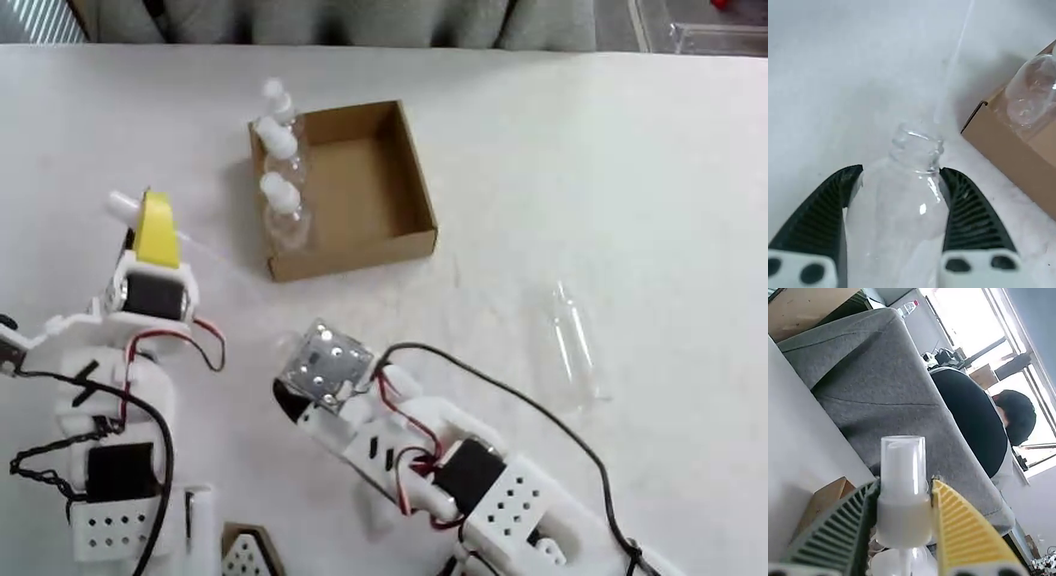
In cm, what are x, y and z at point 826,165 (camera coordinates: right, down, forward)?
(-7.7, 1.9, 24.3)

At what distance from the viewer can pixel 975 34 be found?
40.6 centimetres

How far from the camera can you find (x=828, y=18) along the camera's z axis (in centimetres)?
34.9

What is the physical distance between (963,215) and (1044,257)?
0.191 m

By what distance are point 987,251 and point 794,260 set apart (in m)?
0.056

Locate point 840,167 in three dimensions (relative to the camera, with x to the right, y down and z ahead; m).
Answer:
(-0.065, 0.021, 0.245)

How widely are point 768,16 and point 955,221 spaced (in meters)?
0.351

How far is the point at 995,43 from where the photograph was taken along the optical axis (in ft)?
1.329

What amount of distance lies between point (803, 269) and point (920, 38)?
13.72 inches

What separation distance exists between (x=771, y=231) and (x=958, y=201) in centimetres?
16.6

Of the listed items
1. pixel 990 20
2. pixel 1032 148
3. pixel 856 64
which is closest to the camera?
pixel 1032 148

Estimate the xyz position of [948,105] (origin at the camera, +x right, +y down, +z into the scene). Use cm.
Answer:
(4.3, -4.5, 31.6)

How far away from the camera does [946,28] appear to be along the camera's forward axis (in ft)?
1.298

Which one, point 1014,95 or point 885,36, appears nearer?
point 1014,95

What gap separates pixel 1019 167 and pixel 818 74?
0.228 metres

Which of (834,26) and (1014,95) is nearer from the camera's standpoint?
(1014,95)

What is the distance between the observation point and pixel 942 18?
408mm

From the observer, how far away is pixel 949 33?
392 mm

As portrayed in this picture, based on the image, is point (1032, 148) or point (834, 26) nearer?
point (1032, 148)

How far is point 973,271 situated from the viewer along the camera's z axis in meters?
0.074

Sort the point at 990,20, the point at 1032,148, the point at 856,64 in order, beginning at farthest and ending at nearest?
1. the point at 990,20
2. the point at 856,64
3. the point at 1032,148

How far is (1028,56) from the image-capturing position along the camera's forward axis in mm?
409

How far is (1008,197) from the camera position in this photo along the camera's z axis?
26.7cm
